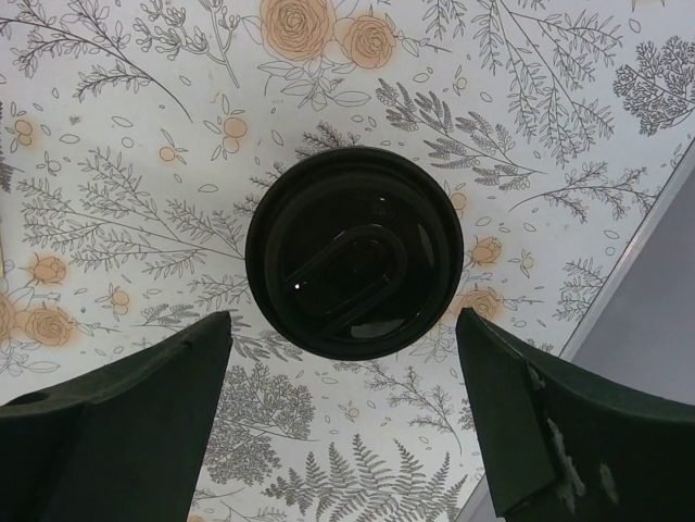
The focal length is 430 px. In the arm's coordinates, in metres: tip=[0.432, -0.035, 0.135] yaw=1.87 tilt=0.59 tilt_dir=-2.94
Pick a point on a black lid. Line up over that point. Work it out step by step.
Black lid: pixel (355, 241)
Going straight down, the gripper lands at: (341, 302)
Offset right in the picture ≈ 0.005 m
Offset up in the picture ≈ 0.024 m
Picture right, in the arm's axes = (cos(yaw), sin(yaw)) = (cos(1.87), sin(1.87)) = (-0.295, 0.956)
Picture up, in the arm's axes = (-sin(yaw), cos(yaw)) = (-0.956, -0.295)
Move = offset right × picture right + offset up × picture up = 0.005 × (-0.295, 0.956) + 0.024 × (-0.956, -0.295) = (-0.024, -0.002) m
Target = tip + move = (0.432, -0.035) + (-0.024, -0.002) = (0.408, -0.037) m
Length of the move = √((-0.024)² + (-0.002)²) = 0.024 m
Lined up before the move (within 0.02 m)? 0.024 ≥ 0.02, so no
